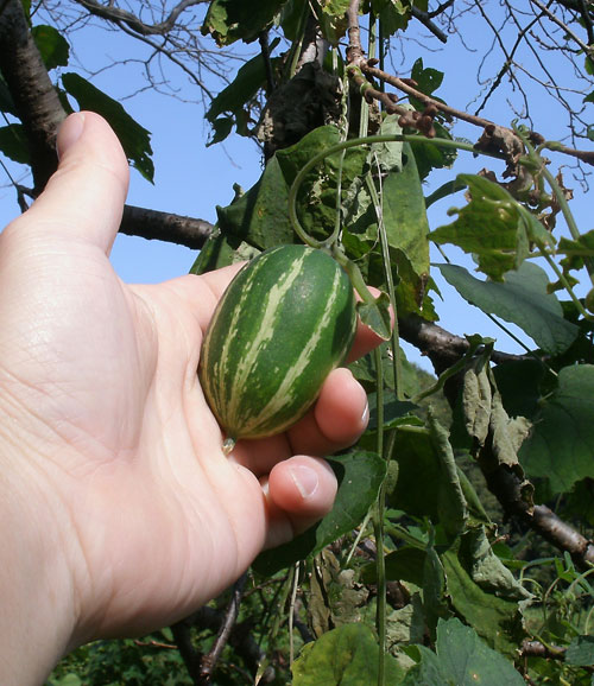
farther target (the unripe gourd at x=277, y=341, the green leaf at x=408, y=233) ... the green leaf
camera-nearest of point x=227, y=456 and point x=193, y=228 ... point x=227, y=456
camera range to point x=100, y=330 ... 36.2 cm
